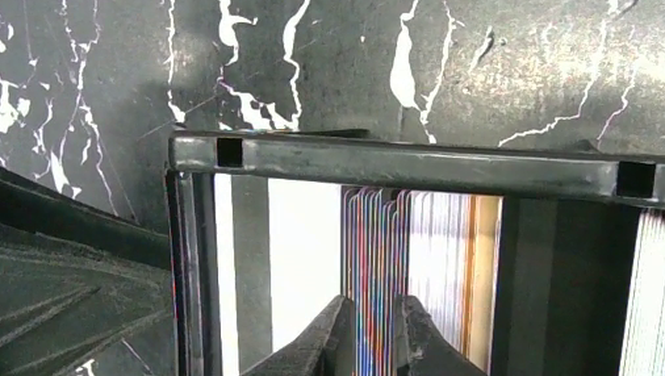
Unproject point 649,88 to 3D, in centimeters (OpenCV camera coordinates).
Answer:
(9.9, -3.1, 16.9)

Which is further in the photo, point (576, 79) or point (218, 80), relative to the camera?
point (218, 80)

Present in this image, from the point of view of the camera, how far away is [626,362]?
0.431ft

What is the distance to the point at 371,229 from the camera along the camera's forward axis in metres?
0.171

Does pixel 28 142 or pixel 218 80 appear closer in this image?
pixel 218 80

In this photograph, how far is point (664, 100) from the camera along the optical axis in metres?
0.168

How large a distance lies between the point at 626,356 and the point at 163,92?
0.626 feet

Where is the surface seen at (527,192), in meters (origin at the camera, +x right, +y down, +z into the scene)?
(0.040, 0.001, 0.112)

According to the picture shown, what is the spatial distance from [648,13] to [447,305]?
108 mm

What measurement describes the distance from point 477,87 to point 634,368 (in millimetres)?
101

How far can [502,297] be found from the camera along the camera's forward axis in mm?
151

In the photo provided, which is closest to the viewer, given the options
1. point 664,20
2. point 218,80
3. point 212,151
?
point 212,151

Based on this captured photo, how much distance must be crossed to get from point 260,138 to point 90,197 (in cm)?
15.1

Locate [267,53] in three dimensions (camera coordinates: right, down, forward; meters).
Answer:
(-0.023, -0.049, 0.218)

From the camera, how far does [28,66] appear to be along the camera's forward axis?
26.0cm

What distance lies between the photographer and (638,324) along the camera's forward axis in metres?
0.128

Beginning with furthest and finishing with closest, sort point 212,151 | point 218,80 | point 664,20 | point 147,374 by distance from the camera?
point 147,374, point 218,80, point 664,20, point 212,151

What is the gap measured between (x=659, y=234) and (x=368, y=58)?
0.115 metres

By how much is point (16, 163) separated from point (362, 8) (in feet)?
0.565

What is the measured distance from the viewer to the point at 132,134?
0.804 ft

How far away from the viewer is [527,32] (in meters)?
0.182

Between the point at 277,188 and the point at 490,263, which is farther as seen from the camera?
the point at 277,188

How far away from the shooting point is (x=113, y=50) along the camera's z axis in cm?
24.3
